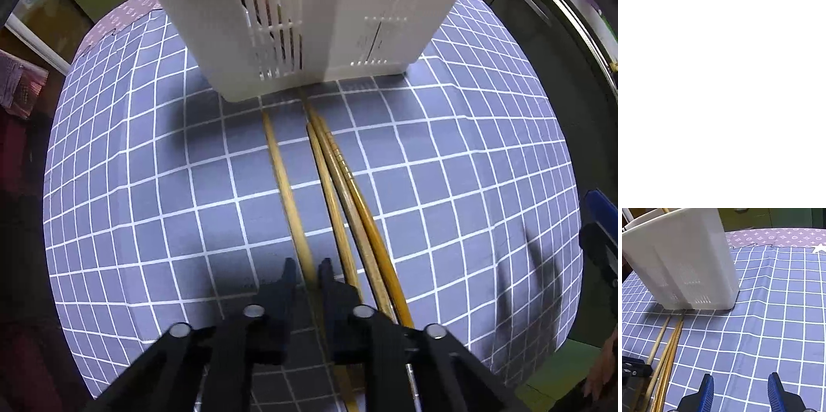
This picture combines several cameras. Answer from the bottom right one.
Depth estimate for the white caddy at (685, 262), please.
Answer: 21.9 cm
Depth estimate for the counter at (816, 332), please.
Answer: 20.9 cm
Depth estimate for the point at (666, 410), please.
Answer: 19.8 cm
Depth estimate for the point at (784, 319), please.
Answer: 23.7 cm
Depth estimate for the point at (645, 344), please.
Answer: 28.6 cm
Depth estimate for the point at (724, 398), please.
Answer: 18.9 cm
